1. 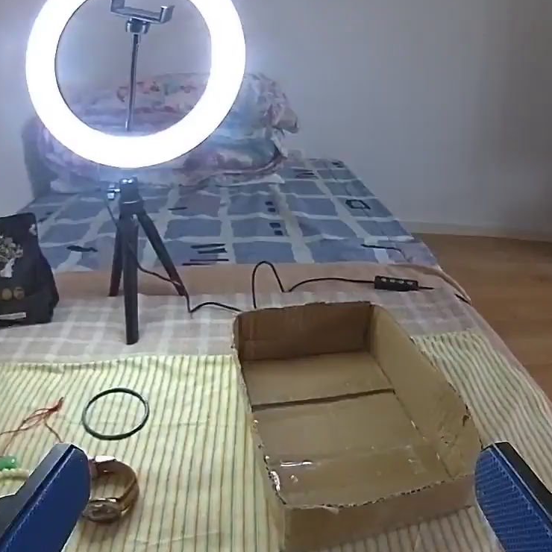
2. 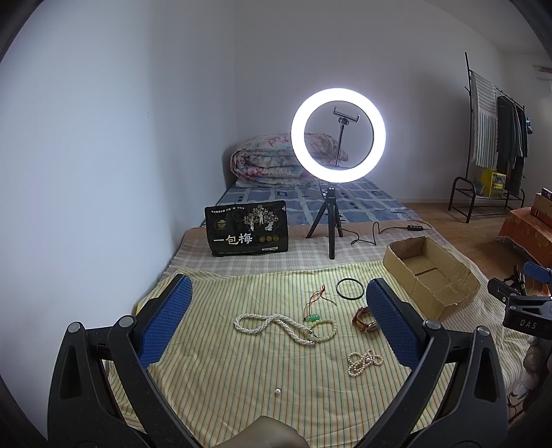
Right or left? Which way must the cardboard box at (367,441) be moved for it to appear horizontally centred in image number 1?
left
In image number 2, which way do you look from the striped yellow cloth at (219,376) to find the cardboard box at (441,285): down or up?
up
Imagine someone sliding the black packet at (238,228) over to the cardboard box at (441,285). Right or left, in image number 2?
right
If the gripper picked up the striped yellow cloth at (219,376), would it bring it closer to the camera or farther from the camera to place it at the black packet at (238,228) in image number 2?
farther
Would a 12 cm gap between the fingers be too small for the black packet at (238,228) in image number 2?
Yes
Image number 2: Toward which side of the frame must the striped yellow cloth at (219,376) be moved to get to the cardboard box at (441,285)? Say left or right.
right
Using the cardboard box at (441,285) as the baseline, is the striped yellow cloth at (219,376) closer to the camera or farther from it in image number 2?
closer
